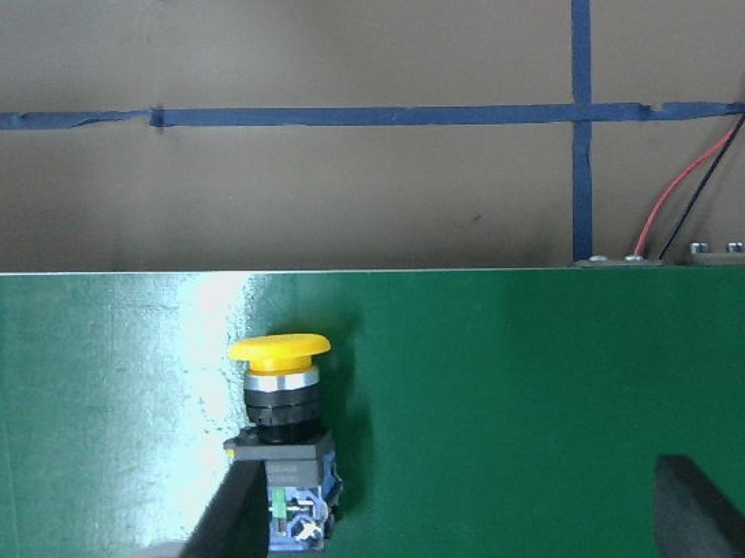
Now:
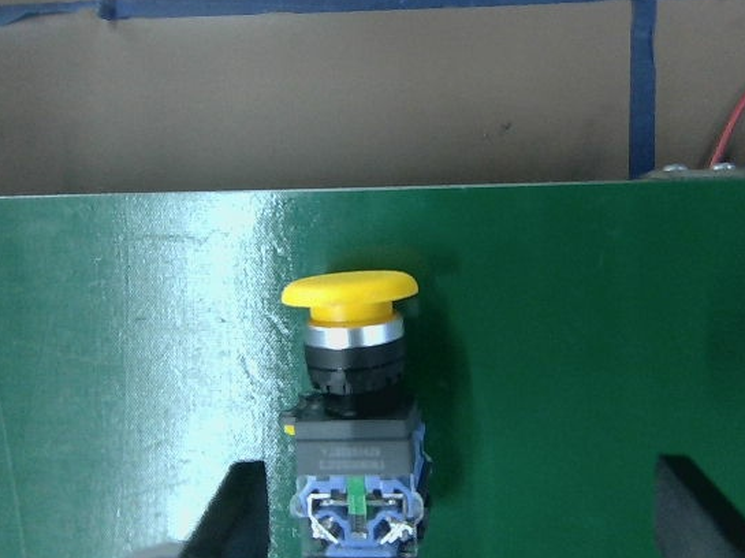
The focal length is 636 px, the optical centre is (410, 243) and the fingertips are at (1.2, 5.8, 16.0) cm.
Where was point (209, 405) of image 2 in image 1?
[173, 438]
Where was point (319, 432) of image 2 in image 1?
[252, 455]
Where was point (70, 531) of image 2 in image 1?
[57, 541]
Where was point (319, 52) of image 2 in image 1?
[325, 157]
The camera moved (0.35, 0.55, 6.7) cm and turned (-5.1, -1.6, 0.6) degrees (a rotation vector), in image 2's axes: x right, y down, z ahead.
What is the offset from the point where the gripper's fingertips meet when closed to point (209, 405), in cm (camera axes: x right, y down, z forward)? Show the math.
Same point in image 1: (173, 438)
Lens distortion: small
Corrected for the turn = (173, 438) rotated by (5.1, 1.6, -0.6) degrees = (200, 378)
Disparity in y = 378 − 405 = -27 px
Pixels from centre = 378 − 243 = 135 px
Depth = (focal length × move down − pixels from centre × move ahead) ÷ disparity = (636 × 0.55 − 135 × 6.7) ÷ (-27) = (349.8 − 904.5) ÷ (-27) = -554.7 ÷ (-27) = 20.5 cm
Right of the camera = (x − centre x) × depth ÷ focal length = (209 − 410) × 20.5 ÷ 636 = -6.5 cm
Down from the camera = (y − centre y) × depth ÷ focal length = (405 − 243) × 20.5 ÷ 636 = 5.2 cm
From the fingertips = (right, down, depth) − fingertips = (-6.5, 5.2, 20.5) − (1.2, 5.8, 16.0) = (-7.7, -0.6, 4.5) cm
Between the fingers? no
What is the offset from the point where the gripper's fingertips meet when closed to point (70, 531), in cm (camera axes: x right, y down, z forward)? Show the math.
Same point in image 1: (57, 541)
Lens distortion: small
Corrected for the turn = (57, 541) rotated by (5.1, 1.6, -0.6) degrees = (95, 474)
Disparity in y = 474 − 531 = -57 px
Pixels from centre = 474 − 243 = 231 px
Depth = (focal length × move down − pixels from centre × move ahead) ÷ disparity = (636 × 0.55 − 231 × 6.7) ÷ (-57) = (349.8 − 1547.7) ÷ (-57) = -1197.9 ÷ (-57) = 21.0 cm
Right of the camera = (x − centre x) × depth ÷ focal length = (70 − 410) × 21.0 ÷ 636 = -11.2 cm
Down from the camera = (y − centre y) × depth ÷ focal length = (531 − 243) × 21.0 ÷ 636 = 9.5 cm
From the fingertips = (right, down, depth) − fingertips = (-11.2, 9.5, 21.0) − (1.2, 5.8, 16.0) = (-12.4, 3.7, 5.0) cm
Between the fingers? no
